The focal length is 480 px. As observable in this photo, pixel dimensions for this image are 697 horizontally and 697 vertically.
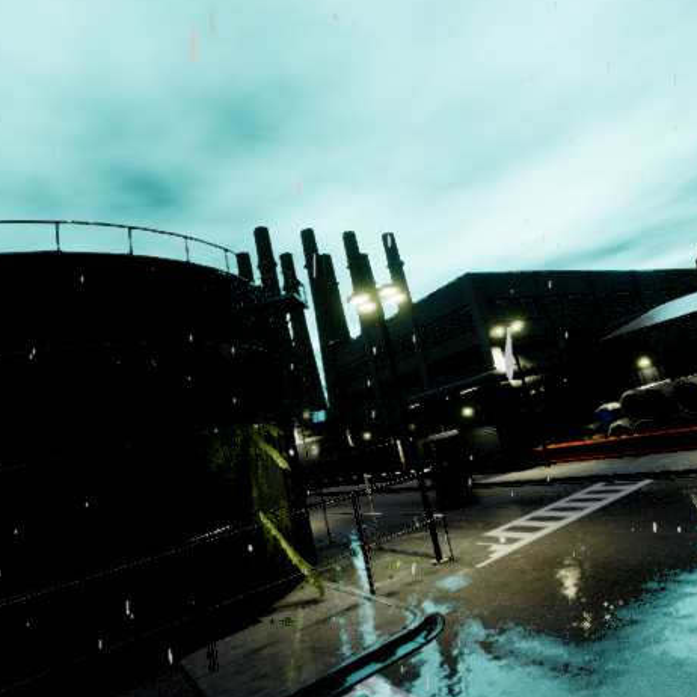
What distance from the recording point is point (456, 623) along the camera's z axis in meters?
12.5

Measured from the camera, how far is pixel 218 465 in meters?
16.7

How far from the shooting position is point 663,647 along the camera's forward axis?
9.09 m

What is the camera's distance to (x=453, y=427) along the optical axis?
41077 millimetres

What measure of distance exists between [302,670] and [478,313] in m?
29.1

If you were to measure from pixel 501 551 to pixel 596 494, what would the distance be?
7782 mm

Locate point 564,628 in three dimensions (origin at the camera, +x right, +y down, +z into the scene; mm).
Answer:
(4734, 6005, 10812)

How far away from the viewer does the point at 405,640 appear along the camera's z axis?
12027 millimetres

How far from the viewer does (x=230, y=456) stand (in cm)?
1715

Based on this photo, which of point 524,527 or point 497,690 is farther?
point 524,527

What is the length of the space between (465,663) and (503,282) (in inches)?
1282

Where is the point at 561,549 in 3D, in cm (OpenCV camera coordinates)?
(697, 645, 1593)

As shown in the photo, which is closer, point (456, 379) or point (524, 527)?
point (524, 527)

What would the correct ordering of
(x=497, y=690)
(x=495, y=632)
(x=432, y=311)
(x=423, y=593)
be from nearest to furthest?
1. (x=497, y=690)
2. (x=495, y=632)
3. (x=423, y=593)
4. (x=432, y=311)

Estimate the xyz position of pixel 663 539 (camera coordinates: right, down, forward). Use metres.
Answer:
(9.44, 5.64, 14.47)

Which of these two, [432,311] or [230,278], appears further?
[432,311]

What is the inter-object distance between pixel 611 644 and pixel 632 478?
16.0 meters

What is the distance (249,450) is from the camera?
59.0 feet

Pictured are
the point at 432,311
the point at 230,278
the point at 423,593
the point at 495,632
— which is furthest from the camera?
the point at 432,311

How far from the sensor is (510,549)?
1735cm

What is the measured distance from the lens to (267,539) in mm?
17673

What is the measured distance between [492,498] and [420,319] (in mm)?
19112

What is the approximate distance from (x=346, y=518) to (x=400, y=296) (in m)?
19.6
